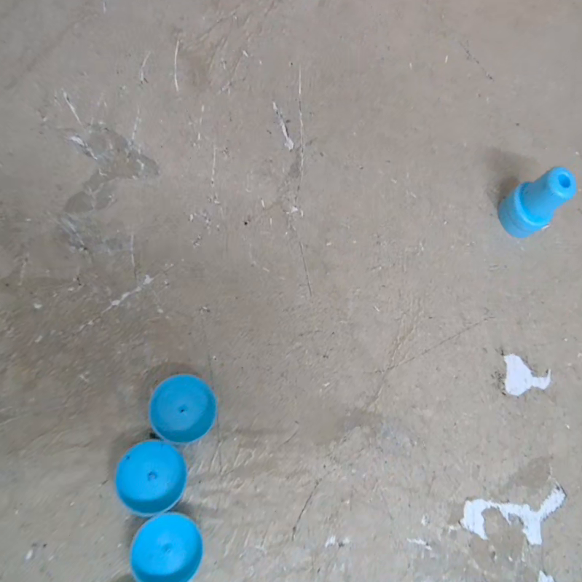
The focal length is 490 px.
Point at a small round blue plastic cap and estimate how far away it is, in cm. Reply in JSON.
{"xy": [181, 402], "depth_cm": 20.0}
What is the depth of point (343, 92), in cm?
26.7
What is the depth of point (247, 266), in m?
0.227
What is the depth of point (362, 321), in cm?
23.9
